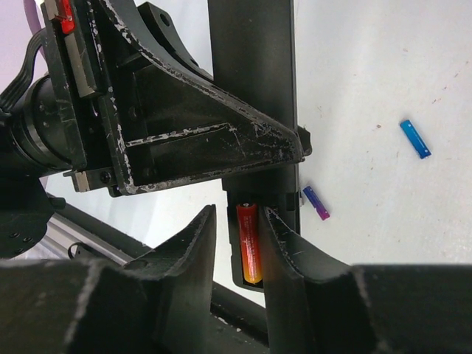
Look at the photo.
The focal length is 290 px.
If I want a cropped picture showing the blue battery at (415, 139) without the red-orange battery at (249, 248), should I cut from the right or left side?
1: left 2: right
1
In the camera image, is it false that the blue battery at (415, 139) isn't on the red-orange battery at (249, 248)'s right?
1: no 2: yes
2
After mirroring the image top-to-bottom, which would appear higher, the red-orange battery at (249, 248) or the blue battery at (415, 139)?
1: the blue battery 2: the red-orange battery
2
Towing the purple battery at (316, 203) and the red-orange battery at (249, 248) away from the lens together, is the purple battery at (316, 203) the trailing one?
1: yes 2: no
2
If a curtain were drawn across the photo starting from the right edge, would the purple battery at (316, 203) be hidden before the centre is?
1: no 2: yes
2
